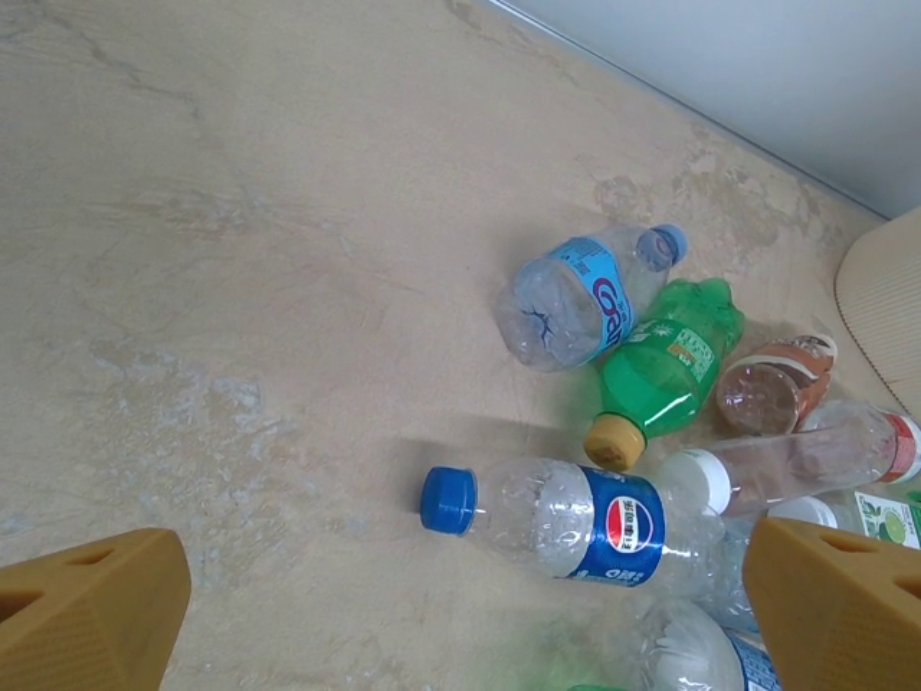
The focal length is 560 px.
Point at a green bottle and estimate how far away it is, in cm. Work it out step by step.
Pixel: (659, 375)
Opposite edges: (624, 344), (701, 404)
Apparent size = √((701 − 624)² + (404 − 344)²) = 98 px
Actual size ≈ 5.6 cm
Distance = focal length × actual size ÷ apparent size = 560 × 5.6 ÷ 98 = 32.0 cm
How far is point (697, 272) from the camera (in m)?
0.47
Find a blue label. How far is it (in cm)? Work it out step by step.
Pixel: (628, 531)
Opposite edges: (613, 581), (626, 476)
Apparent size = √((626 − 613)² + (581 − 476)²) = 106 px
Actual size ≈ 5.1 cm
Distance = focal length × actual size ÷ apparent size = 560 × 5.1 ÷ 106 = 26.9 cm
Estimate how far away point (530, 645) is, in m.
0.28
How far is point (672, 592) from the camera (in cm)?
28.3
